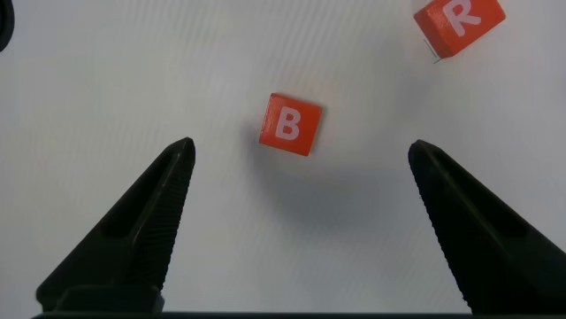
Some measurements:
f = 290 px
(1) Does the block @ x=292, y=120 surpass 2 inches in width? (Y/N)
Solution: N
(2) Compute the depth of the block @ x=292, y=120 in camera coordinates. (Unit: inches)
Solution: Approx. 6.3 inches
